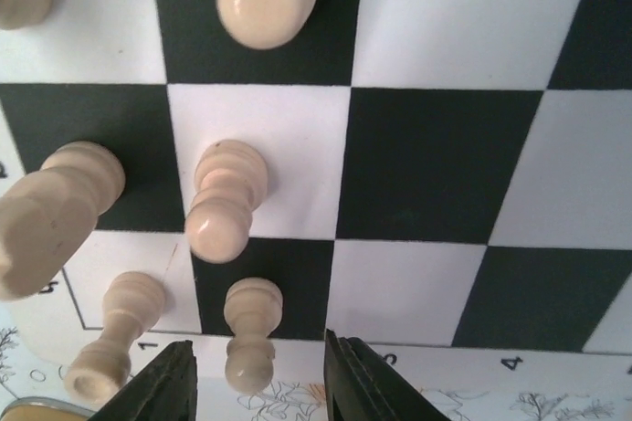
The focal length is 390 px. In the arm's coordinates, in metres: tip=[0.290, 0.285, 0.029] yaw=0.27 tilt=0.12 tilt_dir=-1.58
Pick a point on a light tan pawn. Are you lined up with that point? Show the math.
Light tan pawn: pixel (254, 297)
Spot straight below the gripper: (268, 362)
Gap right in the image ≈ -0.004 m
Gap up in the image ≈ 0.009 m
Image right, in the arm's axes = (cos(yaw), sin(yaw)) = (cos(0.27), sin(0.27)) = (0.964, 0.267)
Image up, in the arm's axes = (-sin(yaw), cos(yaw)) = (-0.267, 0.964)
Move = gap right * image right + gap up * image up = -0.004 * (0.964, 0.267) + 0.009 * (-0.267, 0.964) = (-0.006, 0.008) m
New position = tip + move = (0.290, 0.285) + (-0.006, 0.008) = (0.284, 0.293) m
Length of the move = sqrt((-0.006)^2 + 0.008^2) = 0.010 m
Lined up (within 0.02 m)? 0.010 < 0.02, so yes
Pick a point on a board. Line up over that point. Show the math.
Board: pixel (439, 118)
Spot straight below the gripper: (268, 362)
Gap right in the image ≈ 0.035 m
Gap up in the image ≈ 0.055 m
Image right, in the arm's axes = (cos(yaw), sin(yaw)) = (cos(0.27), sin(0.27)) = (0.964, 0.267)
Image up, in the arm's axes = (-sin(yaw), cos(yaw)) = (-0.267, 0.964)
Move = gap right * image right + gap up * image up = 0.035 * (0.964, 0.267) + 0.055 * (-0.267, 0.964) = (0.019, 0.062) m
New position = tip + move = (0.290, 0.285) + (0.019, 0.062) = (0.309, 0.347) m
Length of the move = sqrt(0.019^2 + 0.062^2) = 0.065 m
Lined up already (within 0.02 m)? 0.065 >= 0.02, so no
